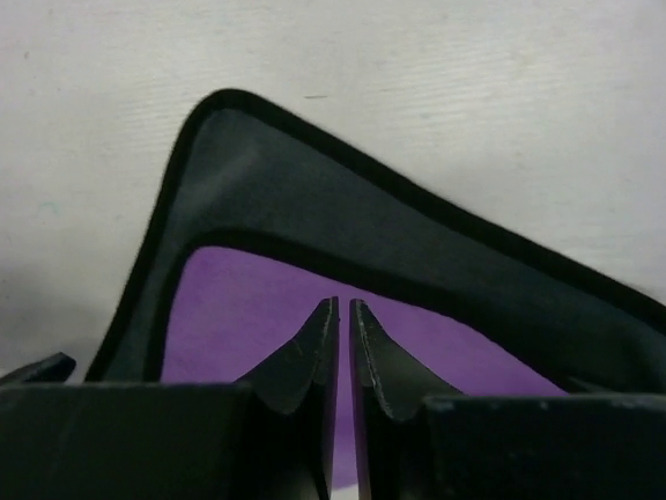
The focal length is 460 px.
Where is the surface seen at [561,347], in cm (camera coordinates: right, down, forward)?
(10.9, 4.7, 21.2)

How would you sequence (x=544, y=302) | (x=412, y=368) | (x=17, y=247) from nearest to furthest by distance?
1. (x=412, y=368)
2. (x=544, y=302)
3. (x=17, y=247)

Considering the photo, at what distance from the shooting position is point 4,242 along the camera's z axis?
0.899 ft

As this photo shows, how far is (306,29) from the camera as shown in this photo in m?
0.208

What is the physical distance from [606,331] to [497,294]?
0.052 metres

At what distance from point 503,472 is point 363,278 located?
19.6 centimetres

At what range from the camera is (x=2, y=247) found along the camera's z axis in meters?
0.275

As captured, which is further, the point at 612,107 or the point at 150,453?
the point at 612,107

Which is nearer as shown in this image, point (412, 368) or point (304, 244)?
point (412, 368)

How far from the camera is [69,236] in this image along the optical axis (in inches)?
10.34

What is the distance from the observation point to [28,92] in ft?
0.813

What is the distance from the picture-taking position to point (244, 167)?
0.747ft

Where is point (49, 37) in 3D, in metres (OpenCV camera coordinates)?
(-0.147, -0.110, 0.238)

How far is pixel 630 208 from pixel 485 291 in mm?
72

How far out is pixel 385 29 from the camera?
7.89 inches

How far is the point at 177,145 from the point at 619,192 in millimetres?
210

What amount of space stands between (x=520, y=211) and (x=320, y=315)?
0.405 feet

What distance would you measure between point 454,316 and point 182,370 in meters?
0.156

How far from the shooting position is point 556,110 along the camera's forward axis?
0.630ft

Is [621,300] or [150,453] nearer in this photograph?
[150,453]

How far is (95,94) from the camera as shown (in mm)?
239

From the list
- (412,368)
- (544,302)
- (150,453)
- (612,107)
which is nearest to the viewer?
(150,453)

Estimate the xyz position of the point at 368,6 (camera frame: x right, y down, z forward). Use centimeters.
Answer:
(1.6, -10.7, 20.0)
